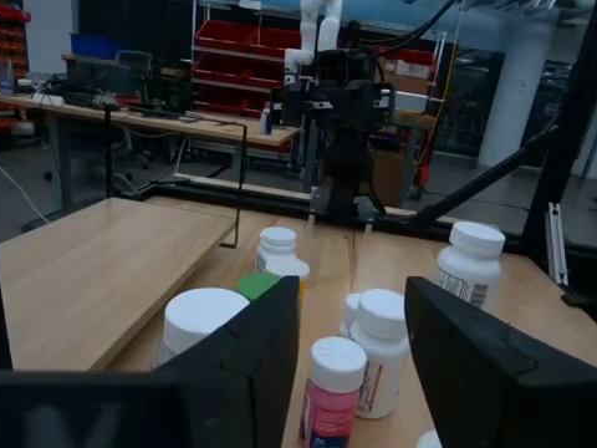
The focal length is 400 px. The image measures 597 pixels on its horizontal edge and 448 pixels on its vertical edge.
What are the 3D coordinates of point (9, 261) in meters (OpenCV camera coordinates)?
(-0.279, 0.037, 0.403)

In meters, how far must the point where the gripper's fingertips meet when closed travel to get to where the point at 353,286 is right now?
0.440

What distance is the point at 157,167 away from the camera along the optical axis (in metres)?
3.767

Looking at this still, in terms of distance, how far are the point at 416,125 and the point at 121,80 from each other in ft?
5.721

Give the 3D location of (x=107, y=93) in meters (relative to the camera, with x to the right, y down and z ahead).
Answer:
(-1.107, -0.757, 2.409)

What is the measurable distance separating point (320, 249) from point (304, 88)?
0.246 meters

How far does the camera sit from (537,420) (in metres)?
0.052

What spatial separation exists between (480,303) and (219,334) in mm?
385

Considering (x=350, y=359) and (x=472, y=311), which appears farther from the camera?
(x=350, y=359)

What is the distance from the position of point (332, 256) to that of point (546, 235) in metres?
0.395

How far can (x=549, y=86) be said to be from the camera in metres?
4.300

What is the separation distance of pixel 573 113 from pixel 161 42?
380.7 cm

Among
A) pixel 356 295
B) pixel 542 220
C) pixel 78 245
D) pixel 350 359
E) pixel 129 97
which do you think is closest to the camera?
pixel 350 359

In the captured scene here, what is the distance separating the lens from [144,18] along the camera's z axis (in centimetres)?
369.1

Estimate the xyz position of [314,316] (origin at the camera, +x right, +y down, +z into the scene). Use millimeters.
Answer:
(18, 106, 459)

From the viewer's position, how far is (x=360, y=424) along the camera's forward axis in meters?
0.317

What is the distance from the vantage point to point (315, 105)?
560 millimetres

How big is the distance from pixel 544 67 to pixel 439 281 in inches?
196.02

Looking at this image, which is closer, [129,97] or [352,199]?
[352,199]

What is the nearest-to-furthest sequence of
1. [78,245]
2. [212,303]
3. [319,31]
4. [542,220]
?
[212,303], [78,245], [542,220], [319,31]

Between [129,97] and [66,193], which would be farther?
[66,193]

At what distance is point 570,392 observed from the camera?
0.046m

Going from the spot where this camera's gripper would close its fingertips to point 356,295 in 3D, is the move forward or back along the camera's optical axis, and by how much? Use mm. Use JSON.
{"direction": "forward", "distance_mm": 262}

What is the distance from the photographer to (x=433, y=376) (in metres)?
0.084

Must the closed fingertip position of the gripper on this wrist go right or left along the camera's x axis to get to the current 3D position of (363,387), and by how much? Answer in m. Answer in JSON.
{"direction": "right", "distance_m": 0.035}

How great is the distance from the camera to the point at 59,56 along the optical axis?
3.712m

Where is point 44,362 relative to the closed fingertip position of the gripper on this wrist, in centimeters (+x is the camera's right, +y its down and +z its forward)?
(-18.9, 7.4, 17.3)
